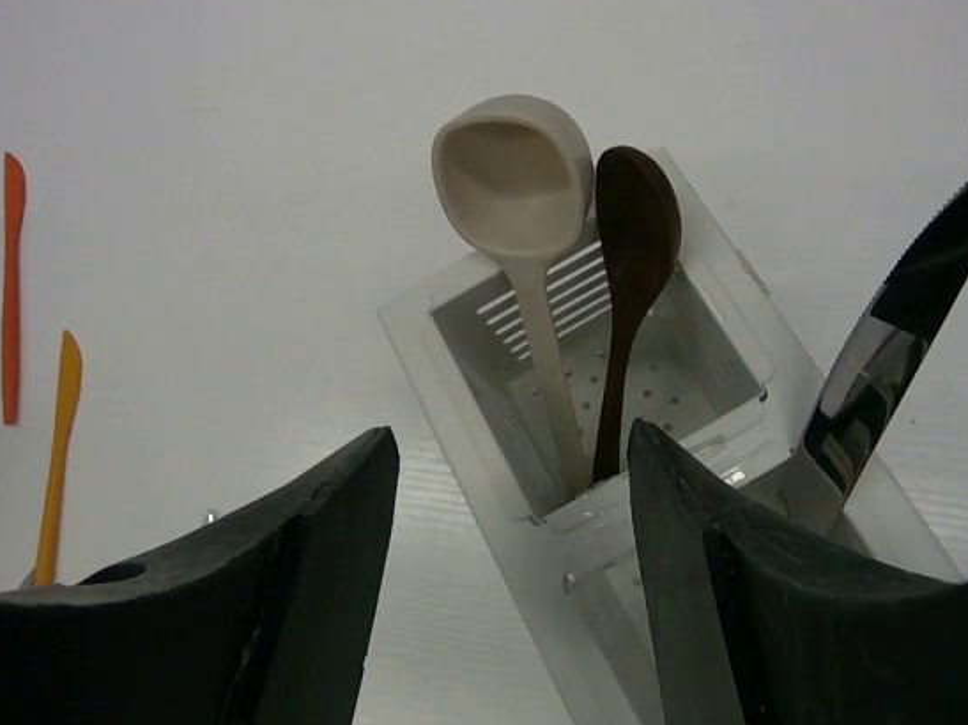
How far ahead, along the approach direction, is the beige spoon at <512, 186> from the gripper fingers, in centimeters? Still 8.4 cm.
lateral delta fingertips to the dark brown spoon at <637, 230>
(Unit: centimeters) Maybe 3.5 cm to the right.
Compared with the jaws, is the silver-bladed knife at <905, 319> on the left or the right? Going by the photo, right.
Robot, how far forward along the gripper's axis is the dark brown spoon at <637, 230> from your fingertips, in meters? That'd be 0.075 m.
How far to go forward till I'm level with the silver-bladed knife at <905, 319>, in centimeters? I'd say 2.2 cm.
